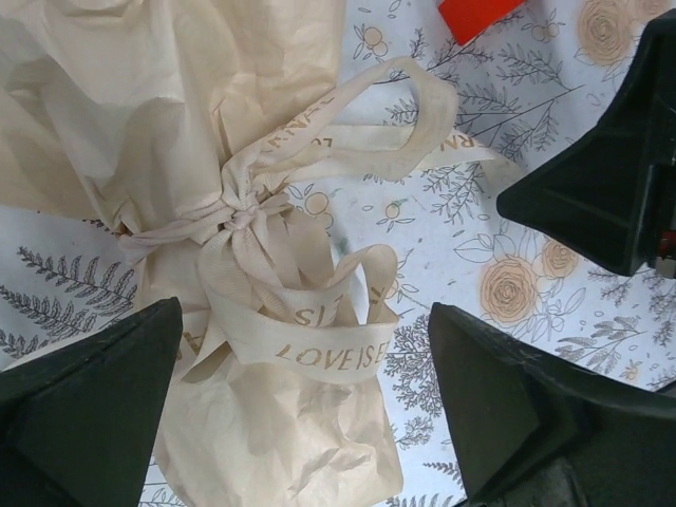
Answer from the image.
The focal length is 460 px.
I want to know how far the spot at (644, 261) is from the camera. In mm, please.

Measured from the camera, the spot at (644, 261) is 196 mm away.

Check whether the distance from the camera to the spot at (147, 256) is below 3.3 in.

no

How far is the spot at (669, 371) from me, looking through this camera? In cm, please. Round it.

Looking through the camera, the spot at (669, 371) is about 32 cm away.

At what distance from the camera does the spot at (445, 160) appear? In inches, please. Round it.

Measured from the camera, the spot at (445, 160) is 10 in away.

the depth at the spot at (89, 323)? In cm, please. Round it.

Along the camera's viewing axis, the spot at (89, 323) is 21 cm out.

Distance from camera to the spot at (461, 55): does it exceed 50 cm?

no

